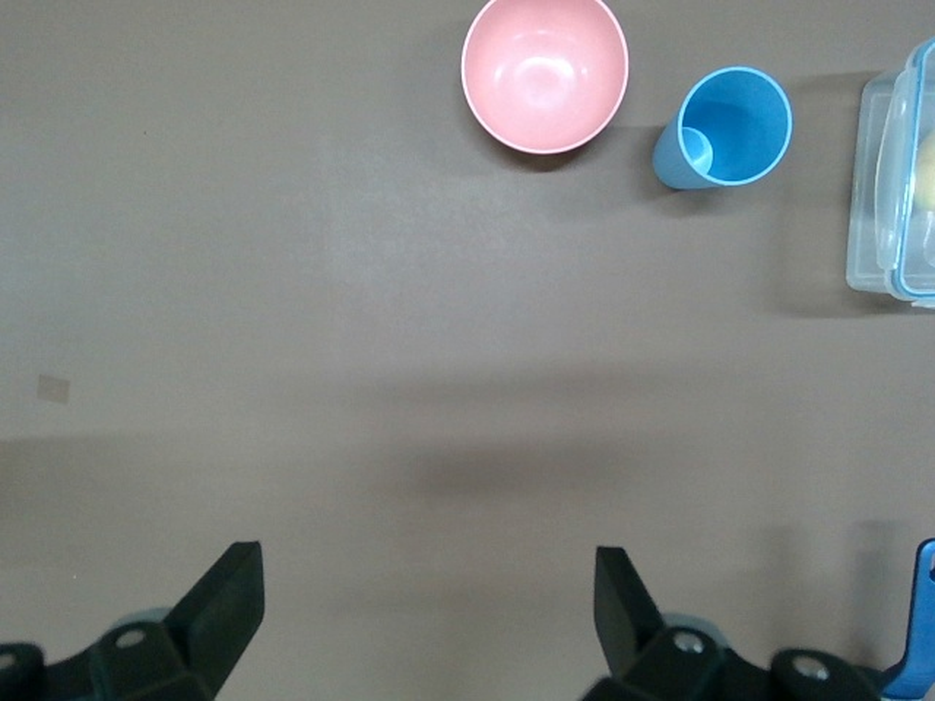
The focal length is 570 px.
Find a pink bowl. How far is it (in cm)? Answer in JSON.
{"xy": [544, 62], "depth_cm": 49.2}
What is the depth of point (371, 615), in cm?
57.1
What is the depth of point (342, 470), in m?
0.55
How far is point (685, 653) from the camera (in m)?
0.10
